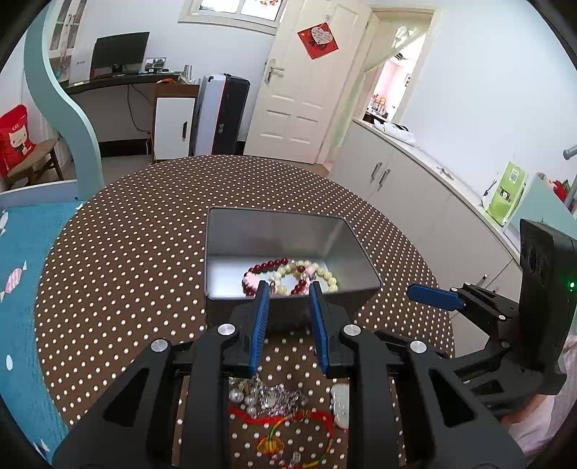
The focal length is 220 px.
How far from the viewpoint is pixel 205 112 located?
136.4 cm

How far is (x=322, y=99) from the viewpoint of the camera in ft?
6.39

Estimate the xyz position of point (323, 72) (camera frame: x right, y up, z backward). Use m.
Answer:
(0.334, 1.562, -1.728)

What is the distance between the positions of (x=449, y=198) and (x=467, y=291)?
0.78m

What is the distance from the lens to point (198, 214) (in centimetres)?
27.6

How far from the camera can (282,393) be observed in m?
0.14

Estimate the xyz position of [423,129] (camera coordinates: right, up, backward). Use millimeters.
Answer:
(940, 718, -1213)

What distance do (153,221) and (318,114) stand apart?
87.88 inches

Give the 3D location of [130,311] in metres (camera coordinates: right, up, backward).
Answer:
(-0.143, -0.071, -0.153)

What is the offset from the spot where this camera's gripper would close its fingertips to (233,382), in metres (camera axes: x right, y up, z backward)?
(-0.043, -0.082, -0.011)

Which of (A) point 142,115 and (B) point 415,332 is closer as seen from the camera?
(B) point 415,332

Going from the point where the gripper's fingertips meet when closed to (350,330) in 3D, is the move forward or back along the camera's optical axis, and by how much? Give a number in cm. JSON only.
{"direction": "back", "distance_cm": 5.5}

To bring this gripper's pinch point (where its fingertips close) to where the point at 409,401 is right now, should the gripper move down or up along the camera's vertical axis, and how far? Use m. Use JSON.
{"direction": "down", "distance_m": 0.018}

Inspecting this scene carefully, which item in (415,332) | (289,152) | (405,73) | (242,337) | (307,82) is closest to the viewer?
(242,337)

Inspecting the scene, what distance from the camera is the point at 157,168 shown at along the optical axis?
1.077 feet

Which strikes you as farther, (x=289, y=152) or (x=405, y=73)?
(x=405, y=73)

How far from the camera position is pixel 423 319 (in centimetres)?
24.4

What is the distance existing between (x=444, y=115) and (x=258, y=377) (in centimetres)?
164.3

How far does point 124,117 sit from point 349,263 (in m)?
2.25

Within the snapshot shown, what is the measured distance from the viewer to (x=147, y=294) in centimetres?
17.3

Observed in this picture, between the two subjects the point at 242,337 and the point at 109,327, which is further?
the point at 109,327

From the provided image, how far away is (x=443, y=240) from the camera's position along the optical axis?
0.77 metres

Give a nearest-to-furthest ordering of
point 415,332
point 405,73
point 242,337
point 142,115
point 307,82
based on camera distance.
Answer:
point 242,337, point 415,332, point 142,115, point 307,82, point 405,73

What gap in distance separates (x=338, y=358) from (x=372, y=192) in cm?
117.7

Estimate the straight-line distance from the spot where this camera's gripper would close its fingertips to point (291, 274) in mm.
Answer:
107

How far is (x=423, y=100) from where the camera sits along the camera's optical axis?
1.15 metres

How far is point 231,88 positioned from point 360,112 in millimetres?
1599
